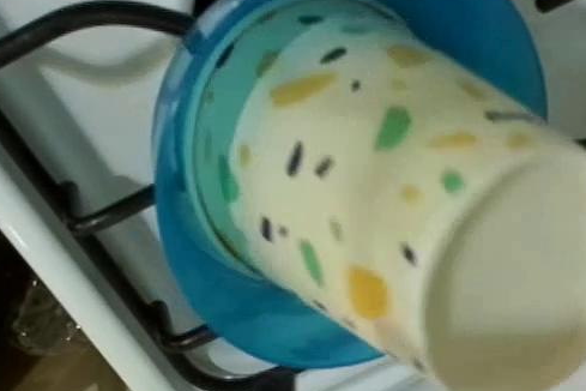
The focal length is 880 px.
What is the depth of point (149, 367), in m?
0.348
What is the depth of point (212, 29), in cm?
21.5
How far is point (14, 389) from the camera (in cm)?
51.6
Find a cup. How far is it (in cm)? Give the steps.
Location: (391, 190)
Edges: (330, 316), (487, 82)
Apparent span = √((487 - 330)² + (316 - 82)²) = 282 px
True span ≈ 6.2 cm
Distance = focal length · true span / apparent span = 880 · 6.2 / 282 = 19.3 cm
